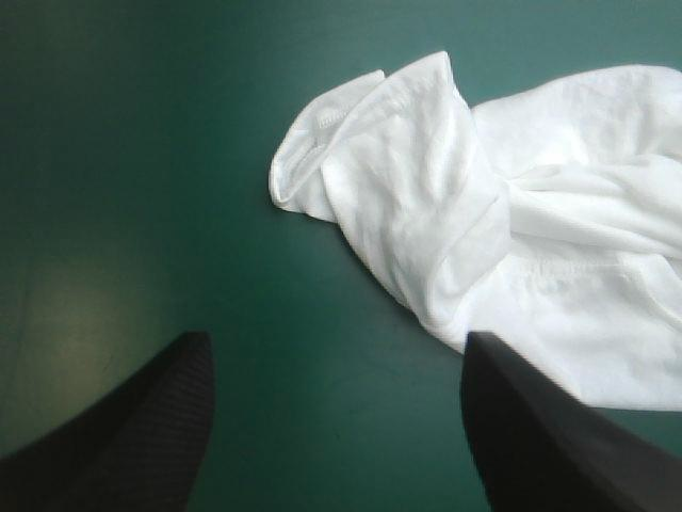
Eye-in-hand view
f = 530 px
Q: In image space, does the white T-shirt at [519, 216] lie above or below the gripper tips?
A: above
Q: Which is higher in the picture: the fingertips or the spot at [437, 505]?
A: the fingertips
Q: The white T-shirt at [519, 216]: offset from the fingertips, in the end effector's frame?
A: 10.8 cm to the right, 3.1 cm down, 19.3 cm forward
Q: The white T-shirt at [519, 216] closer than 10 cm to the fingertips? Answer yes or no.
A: no
